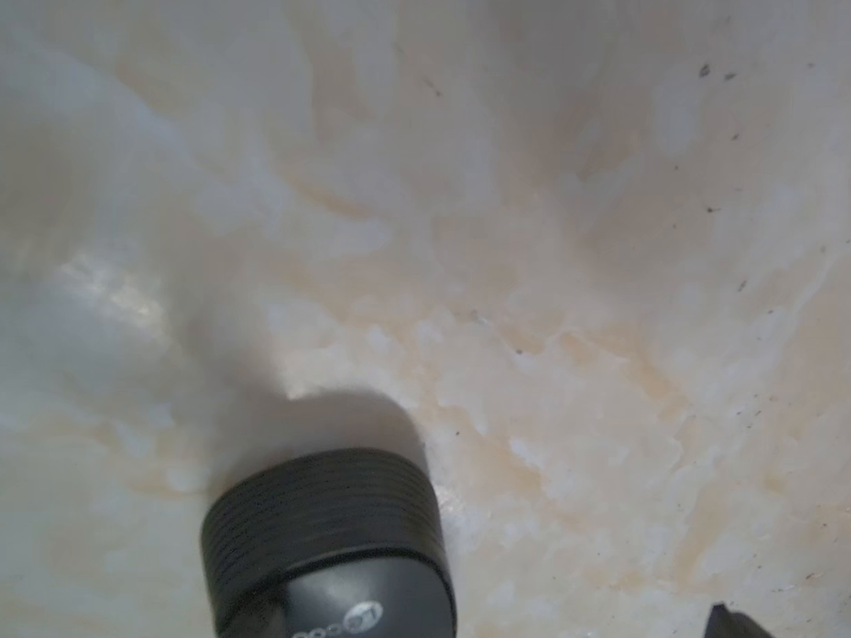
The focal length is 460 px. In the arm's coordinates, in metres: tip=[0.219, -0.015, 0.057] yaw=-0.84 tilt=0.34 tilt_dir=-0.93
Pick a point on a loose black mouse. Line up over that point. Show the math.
Loose black mouse: at (349, 572)
Spot straight below the gripper: (439, 509)
Gap right in the picture: about -0.024 m
Gap up in the picture: about 0.003 m
Picture right, in the arm's axes = (cos(yaw), sin(yaw)) = (cos(-0.84), sin(-0.84)) = (0.667, -0.745)
Picture up, in the arm's axes = (-sin(yaw), cos(yaw)) = (0.745, 0.667)
Move = gap right * picture right + gap up * picture up = -0.024 * (0.667, -0.745) + 0.003 * (0.745, 0.667) = (-0.014, 0.020) m
New position = tip + move = (0.219, -0.015) + (-0.014, 0.020) = (0.205, 0.005) m
Length of the move = sqrt((-0.014)^2 + 0.020^2) = 0.024 m
Already lined up (within 0.02 m)? 0.024 >= 0.02, so no
